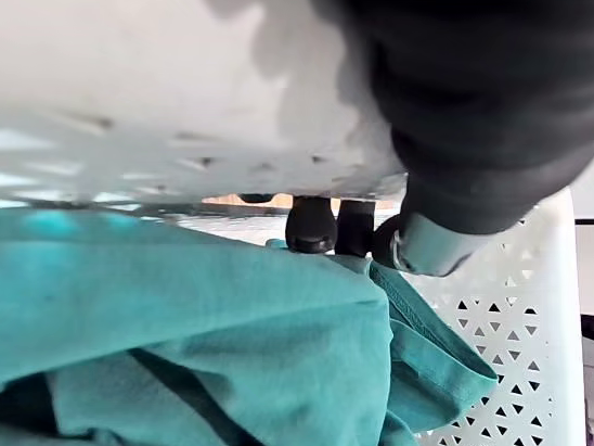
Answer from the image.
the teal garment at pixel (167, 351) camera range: 7.8 centimetres
